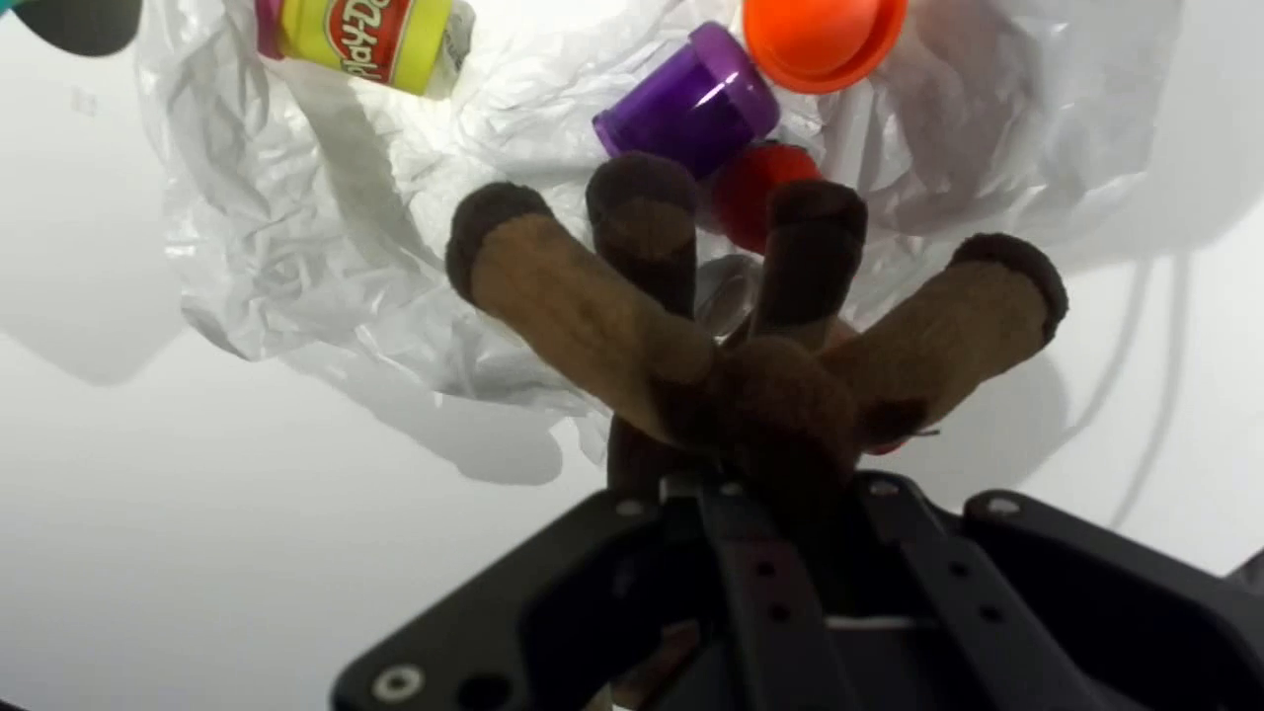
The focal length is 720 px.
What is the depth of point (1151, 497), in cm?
40.6
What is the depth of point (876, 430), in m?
0.135
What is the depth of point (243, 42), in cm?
23.8
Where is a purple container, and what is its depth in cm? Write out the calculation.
Position in the image: (699, 110)
Edge pixels: (652, 73), (726, 161)
Apparent span = sqrt((726 - 652)^2 + (161 - 73)^2) = 115 px
Physical span: about 4.1 cm
Depth = focal length * physical span / apparent span = 720 * 4.1 / 115 = 25.7 cm
